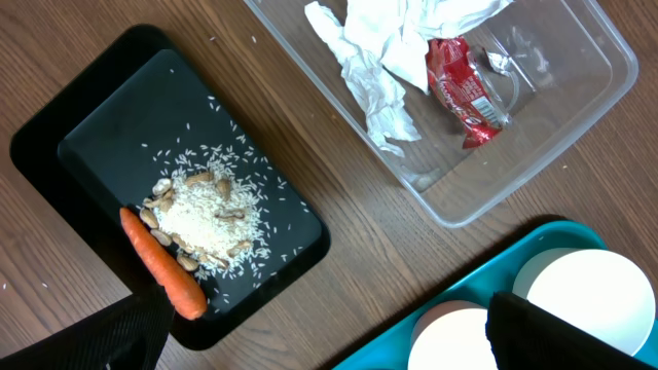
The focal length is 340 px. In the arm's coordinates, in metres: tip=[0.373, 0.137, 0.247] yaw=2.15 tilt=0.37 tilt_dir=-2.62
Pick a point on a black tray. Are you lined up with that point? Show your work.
Black tray: at (129, 104)
Going straight down, the gripper lands at: (324, 196)
Offset right in the image ≈ -0.196 m
Offset up in the image ≈ 0.091 m
Image right, in the arm's axes = (cos(yaw), sin(yaw)) = (cos(2.15), sin(2.15)) = (-0.547, 0.837)
Image up, in the arm's axes = (-sin(yaw), cos(yaw)) = (-0.837, -0.547)
Move = offset right × image right + offset up × image up = -0.196 × (-0.547, 0.837) + 0.091 × (-0.837, -0.547) = (0.031, -0.214) m
Target = tip + move = (0.373, 0.137) + (0.031, -0.214) = (0.404, -0.077) m
Length of the move = √(0.031² + (-0.214)²) = 0.216 m
Lined up (within 0.02 m)? 0.216 ≥ 0.02, so no
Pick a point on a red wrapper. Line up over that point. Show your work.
Red wrapper: at (455, 83)
Going straight down, the gripper lands at: (324, 196)
Offset right in the image ≈ 0.121 m
Offset up in the image ≈ 0.111 m
Image right, in the arm's axes = (cos(yaw), sin(yaw)) = (cos(2.15), sin(2.15)) = (-0.547, 0.837)
Image up, in the arm's axes = (-sin(yaw), cos(yaw)) = (-0.837, -0.547)
Move = offset right × image right + offset up × image up = 0.121 × (-0.547, 0.837) + 0.111 × (-0.837, -0.547) = (-0.159, 0.041) m
Target = tip + move = (0.373, 0.137) + (-0.159, 0.041) = (0.214, 0.178) m
Length of the move = √((-0.159)² + 0.041²) = 0.164 m
Lined up before the move (within 0.02 m)? 0.164 ≥ 0.02, so no
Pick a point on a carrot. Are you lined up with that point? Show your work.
Carrot: at (186, 296)
Going straight down, the gripper lands at: (324, 196)
Offset right in the image ≈ -0.135 m
Offset up in the image ≈ -0.097 m
Image right, in the arm's axes = (cos(yaw), sin(yaw)) = (cos(2.15), sin(2.15)) = (-0.547, 0.837)
Image up, in the arm's axes = (-sin(yaw), cos(yaw)) = (-0.837, -0.547)
Move = offset right × image right + offset up × image up = -0.135 × (-0.547, 0.837) + (-0.097) × (-0.837, -0.547) = (0.155, -0.060) m
Target = tip + move = (0.373, 0.137) + (0.155, -0.060) = (0.528, 0.077) m
Length of the move = √(0.155² + (-0.060)²) = 0.166 m
Lined up (within 0.02 m)? 0.166 ≥ 0.02, so no
